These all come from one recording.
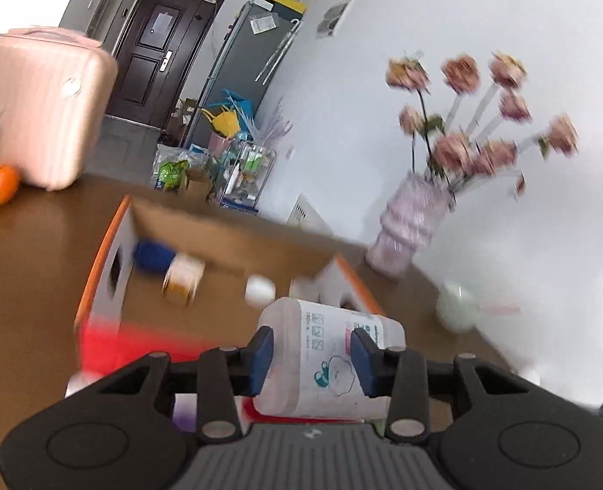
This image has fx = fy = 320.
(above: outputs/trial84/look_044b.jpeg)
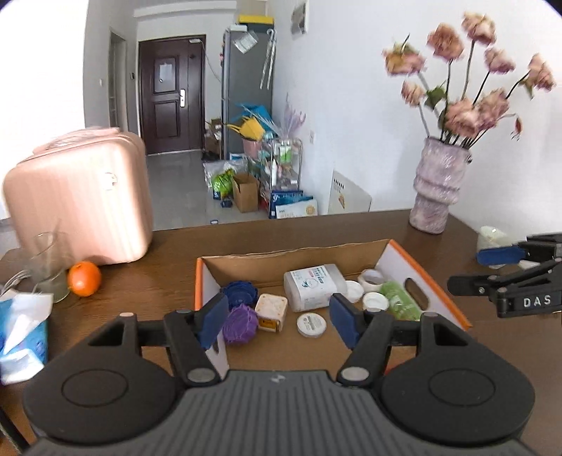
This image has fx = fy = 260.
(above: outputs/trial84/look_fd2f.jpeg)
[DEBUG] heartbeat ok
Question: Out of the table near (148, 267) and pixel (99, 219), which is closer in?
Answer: Pixel (99, 219)

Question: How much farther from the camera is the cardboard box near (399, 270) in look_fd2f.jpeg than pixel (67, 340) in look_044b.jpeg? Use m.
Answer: 0.174 metres

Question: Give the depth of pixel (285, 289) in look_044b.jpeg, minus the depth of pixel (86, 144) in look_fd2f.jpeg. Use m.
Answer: 0.158 metres

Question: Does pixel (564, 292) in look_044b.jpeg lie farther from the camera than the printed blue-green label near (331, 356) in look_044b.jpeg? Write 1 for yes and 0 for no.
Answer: 1

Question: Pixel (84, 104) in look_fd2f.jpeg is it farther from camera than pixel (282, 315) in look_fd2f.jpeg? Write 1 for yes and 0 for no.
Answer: 1

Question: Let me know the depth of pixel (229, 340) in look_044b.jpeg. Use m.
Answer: Around 0.336 metres

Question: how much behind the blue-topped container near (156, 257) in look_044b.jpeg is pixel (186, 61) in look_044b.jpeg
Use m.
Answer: Around 3.322 metres

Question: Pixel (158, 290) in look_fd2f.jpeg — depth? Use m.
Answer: Around 0.390 metres

